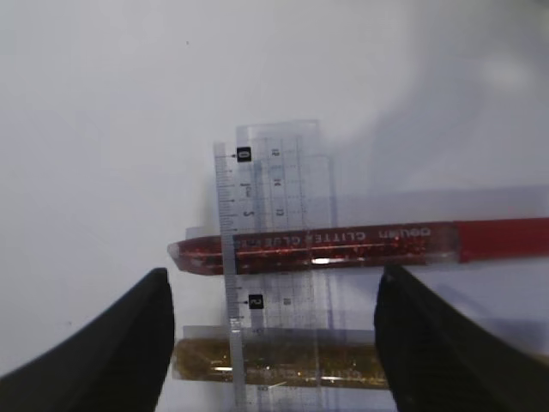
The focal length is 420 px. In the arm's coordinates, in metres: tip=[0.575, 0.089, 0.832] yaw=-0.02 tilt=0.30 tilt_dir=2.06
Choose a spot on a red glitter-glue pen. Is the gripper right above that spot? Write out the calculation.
Red glitter-glue pen: at (360, 245)
Where the gripper would land: (281, 252)
Gap right in the image ≈ 0.026 m
Gap up in the image ≈ 0.004 m
Image right, in the arm's axes = (cos(yaw), sin(yaw)) = (cos(-0.02), sin(-0.02)) = (1.000, -0.020)
Image up, in the arm's axes = (-sin(yaw), cos(yaw)) = (0.020, 1.000)
Move = gap right × image right + gap up × image up = 0.026 × (1.000, -0.020) + 0.004 × (0.020, 1.000) = (0.026, 0.003) m
Goal = tip + move = (0.575, 0.089) + (0.026, 0.003) = (0.601, 0.092) m
Distance to move = √(0.026² + 0.003²) = 0.026 m
Lined up (within 0.02 m)? 0.026 ≥ 0.02, so no
